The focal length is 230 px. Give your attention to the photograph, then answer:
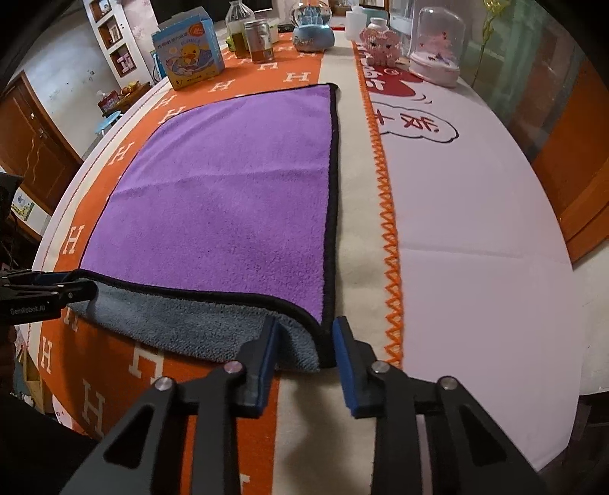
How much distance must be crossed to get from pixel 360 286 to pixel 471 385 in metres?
0.112

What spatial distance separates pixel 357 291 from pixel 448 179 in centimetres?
15.1

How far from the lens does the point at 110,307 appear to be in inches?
5.87

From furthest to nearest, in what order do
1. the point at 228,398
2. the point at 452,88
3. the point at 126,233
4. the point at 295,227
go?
the point at 452,88, the point at 126,233, the point at 295,227, the point at 228,398

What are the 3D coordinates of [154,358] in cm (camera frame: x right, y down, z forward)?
(-11.6, 7.4, 14.0)

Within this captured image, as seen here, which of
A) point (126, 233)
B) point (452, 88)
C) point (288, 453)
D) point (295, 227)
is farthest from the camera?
point (452, 88)

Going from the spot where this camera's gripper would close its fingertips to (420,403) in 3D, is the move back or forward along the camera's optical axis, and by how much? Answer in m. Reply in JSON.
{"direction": "back", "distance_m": 0.067}

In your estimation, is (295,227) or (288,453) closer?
(288,453)

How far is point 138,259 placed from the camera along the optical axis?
0.570 ft

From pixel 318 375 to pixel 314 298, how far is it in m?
0.048

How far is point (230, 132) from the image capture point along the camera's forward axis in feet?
0.767

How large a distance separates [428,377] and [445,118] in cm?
32.2

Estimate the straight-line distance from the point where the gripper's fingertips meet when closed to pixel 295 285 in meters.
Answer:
0.031

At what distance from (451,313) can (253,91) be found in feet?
1.291

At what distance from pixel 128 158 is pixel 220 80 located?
25.0cm

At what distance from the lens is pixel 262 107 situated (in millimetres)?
252

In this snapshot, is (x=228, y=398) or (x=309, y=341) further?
(x=309, y=341)

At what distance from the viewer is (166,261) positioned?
0.169m

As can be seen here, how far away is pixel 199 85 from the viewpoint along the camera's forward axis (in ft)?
1.177

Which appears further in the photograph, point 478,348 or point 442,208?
point 442,208

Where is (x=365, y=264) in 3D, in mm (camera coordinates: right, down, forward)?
(41, 2, 158)

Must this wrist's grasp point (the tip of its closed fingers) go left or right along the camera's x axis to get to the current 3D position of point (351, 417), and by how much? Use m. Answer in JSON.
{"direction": "right", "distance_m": 0.027}

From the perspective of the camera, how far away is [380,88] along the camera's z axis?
0.275m

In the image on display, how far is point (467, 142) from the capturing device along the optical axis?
214mm

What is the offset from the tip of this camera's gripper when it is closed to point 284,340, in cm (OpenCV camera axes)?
(-1.3, 1.0, 0.1)

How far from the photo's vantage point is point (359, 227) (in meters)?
0.171

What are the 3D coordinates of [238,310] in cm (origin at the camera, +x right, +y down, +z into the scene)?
(-4.3, 3.1, 14.2)
